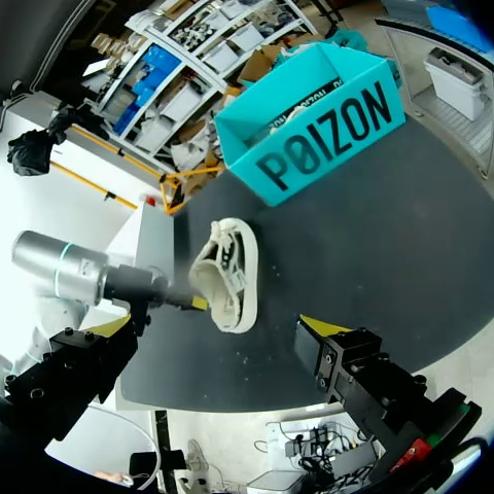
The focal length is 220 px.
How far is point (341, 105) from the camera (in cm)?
27.6
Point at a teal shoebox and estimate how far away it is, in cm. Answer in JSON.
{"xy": [279, 151], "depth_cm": 36.2}
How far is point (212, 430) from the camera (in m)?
1.05
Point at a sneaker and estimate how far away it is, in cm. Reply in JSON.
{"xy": [223, 270], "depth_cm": 38.8}
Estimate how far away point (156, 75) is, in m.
1.59
